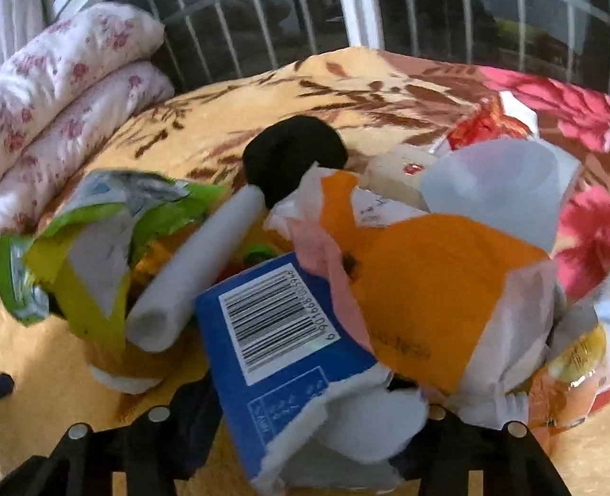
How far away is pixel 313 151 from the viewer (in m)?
0.175

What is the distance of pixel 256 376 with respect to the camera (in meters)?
0.074

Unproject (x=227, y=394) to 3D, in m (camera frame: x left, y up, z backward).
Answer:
(0.022, -0.040, -0.072)

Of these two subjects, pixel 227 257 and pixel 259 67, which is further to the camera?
pixel 259 67

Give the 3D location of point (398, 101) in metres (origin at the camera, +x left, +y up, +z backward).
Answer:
(-0.105, 0.169, -0.291)

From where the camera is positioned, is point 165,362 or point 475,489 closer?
point 475,489

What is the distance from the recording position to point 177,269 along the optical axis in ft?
0.341

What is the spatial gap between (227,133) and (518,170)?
0.294 m

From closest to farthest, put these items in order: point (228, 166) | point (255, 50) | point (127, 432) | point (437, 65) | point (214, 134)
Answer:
1. point (127, 432)
2. point (228, 166)
3. point (214, 134)
4. point (437, 65)
5. point (255, 50)

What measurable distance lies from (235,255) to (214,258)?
1.4 centimetres

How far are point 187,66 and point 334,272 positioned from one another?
0.876 meters

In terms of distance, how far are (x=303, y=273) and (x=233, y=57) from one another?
2.470ft

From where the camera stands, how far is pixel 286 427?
0.061 metres

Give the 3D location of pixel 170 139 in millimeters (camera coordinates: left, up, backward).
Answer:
(177, 151, -347)

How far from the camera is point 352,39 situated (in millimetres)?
393

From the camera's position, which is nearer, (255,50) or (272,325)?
(272,325)

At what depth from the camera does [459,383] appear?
2.31 inches

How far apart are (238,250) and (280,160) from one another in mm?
70

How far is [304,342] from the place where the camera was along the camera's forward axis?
0.257 ft

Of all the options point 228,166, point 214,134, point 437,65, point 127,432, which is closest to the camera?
point 127,432

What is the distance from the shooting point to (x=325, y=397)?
0.211 ft

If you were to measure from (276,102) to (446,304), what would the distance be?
13.96 inches

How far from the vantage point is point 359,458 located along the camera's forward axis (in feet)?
0.192
